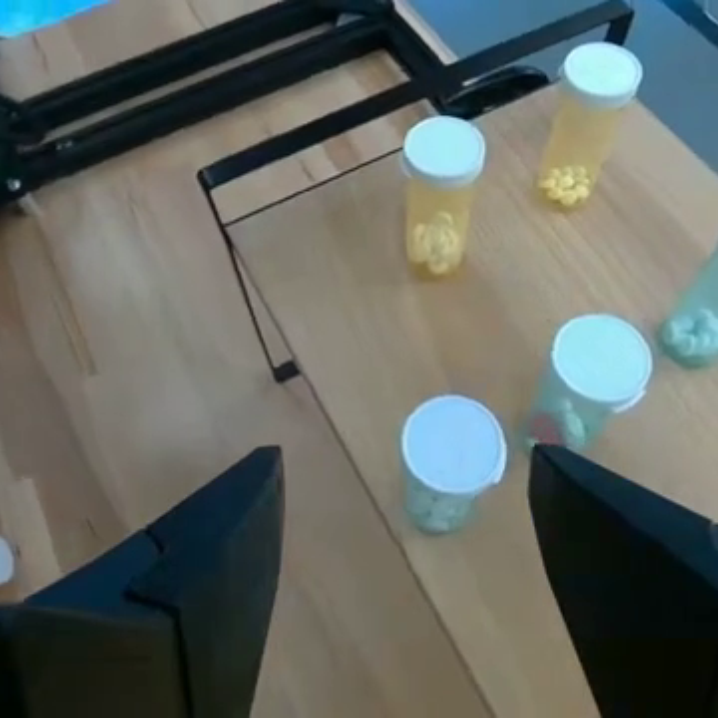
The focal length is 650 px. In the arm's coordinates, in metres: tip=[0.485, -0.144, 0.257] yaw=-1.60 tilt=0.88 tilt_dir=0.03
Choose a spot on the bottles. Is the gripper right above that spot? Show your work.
Bottles: pixel (447, 463)
Where the gripper would land: (414, 592)
Gap right in the image ≈ 0.008 m
Gap up in the image ≈ 0.019 m
Image right, in the arm's axes = (cos(yaw), sin(yaw)) = (cos(-1.60), sin(-1.60)) = (-0.029, -1.000)
Image up, in the arm's axes = (-sin(yaw), cos(yaw)) = (1.000, -0.029)
Move = gap right × image right + gap up × image up = 0.008 × (-0.029, -1.000) + 0.019 × (1.000, -0.029) = (0.019, -0.009) m
Goal = tip + move = (0.485, -0.144) + (0.019, -0.009) = (0.504, -0.153) m
Distance to move = √(0.019² + (-0.009)²) = 0.021 m
Lined up (within 0.02 m)? 0.021 ≥ 0.02, so no
